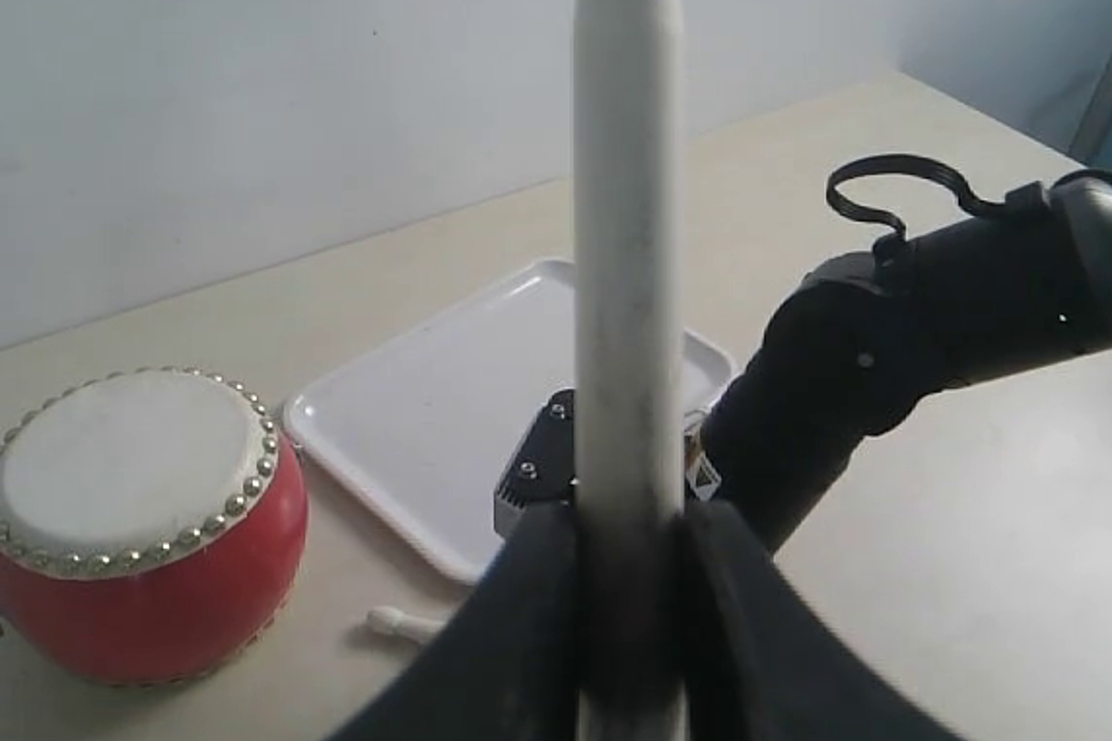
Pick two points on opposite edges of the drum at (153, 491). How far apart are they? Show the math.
Real span ≈ 14.5 cm
Endpoints: (153, 370), (153, 681)
Span in pixels = 681 - 370 = 311 px
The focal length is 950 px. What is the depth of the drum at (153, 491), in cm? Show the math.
Depth = focal length × real span / span in pixels = 950 × 14.5 / 311 = 44.3 cm
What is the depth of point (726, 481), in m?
0.42
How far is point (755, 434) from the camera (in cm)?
40.8
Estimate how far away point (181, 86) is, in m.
0.60
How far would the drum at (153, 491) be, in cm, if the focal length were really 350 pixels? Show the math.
Depth = focal length × real span / span in pixels = 350 × 14.5 / 311 = 16.3 cm
